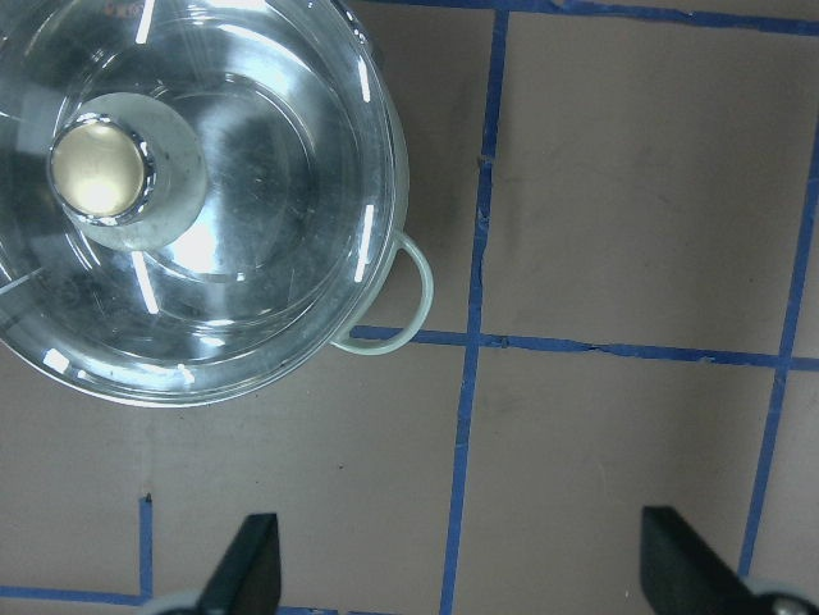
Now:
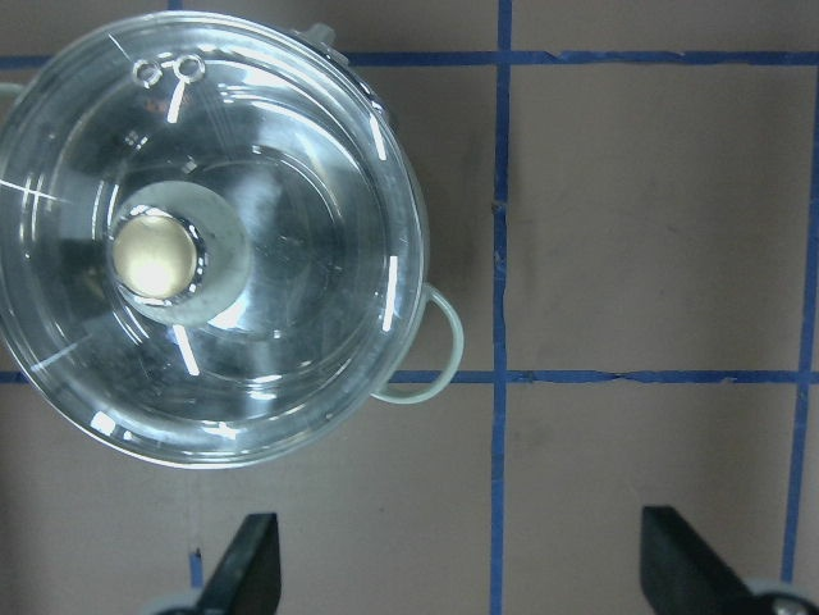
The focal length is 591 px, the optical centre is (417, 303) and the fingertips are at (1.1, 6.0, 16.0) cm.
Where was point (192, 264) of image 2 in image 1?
[139, 183]
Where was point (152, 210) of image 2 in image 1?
[100, 120]
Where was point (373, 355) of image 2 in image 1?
[335, 301]
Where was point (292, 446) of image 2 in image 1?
[246, 389]
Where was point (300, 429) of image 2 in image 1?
[254, 373]
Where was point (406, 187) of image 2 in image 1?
[383, 124]
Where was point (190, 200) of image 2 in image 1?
[143, 114]
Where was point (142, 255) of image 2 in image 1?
[84, 167]
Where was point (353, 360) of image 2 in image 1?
[315, 305]
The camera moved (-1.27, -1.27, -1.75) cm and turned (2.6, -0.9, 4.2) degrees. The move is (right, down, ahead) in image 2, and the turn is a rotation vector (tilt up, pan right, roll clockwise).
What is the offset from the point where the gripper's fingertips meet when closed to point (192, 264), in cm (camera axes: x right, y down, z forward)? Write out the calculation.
Same point in image 1: (139, 183)
Lens distortion: small
With the camera's turn undone = (139, 183) rotated by (-2.6, 0.9, -4.2) degrees = (145, 231)
Disparity in x = 145 - 192 = -47 px
Pixels from centre = 145 - 417 = -272 px
Depth = (focal length * move right - pixels from centre * move ahead) / disparity = (591 * (-1.27) - (-272) * (-1.75)) / (-47) = (-750.57 - 476) / (-47) = -1226.57 / (-47) = 26.1 cm
Right of the camera = (x - centre x) * depth / focal length = (192 - 417) * 26.1 / 591 = -9.9 cm
Down from the camera = (y - centre y) * depth / focal length = (264 - 303) * 26.1 / 591 = -1.7 cm
From the fingertips = (right, down, depth) - fingertips = (-9.9, -1.7, 26.1) - (1.1, 6.0, 16.0) = (-11.0, -7.7, 10.1) cm
Between the fingers? no
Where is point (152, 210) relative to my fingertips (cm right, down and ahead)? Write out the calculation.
Same point in image 1: (100, 120)
Lens distortion: small
With the camera's turn undone = (100, 120) rotated by (-2.6, 0.9, -4.2) degrees = (104, 173)
Disparity in x = 104 - 152 = -48 px
Pixels from centre = 104 - 417 = -313 px
Depth = (focal length * move right - pixels from centre * move ahead) / disparity = (591 * (-1.27) - (-313) * (-1.75)) / (-48) = (-750.57 - 547.75) / (-48) = -1298.32 / (-48) = 27.0 cm
Right of the camera = (x - centre x) * depth / focal length = (152 - 417) * 27.0 / 591 = -12.1 cm
Down from the camera = (y - centre y) * depth / focal length = (210 - 303) * 27.0 / 591 = -4.2 cm
From the fingertips = (right, down, depth) - fingertips = (-12.1, -4.2, 27.0) - (1.1, 6.0, 16.0) = (-13.2, -10.2, 11.0) cm
Between the fingers? no
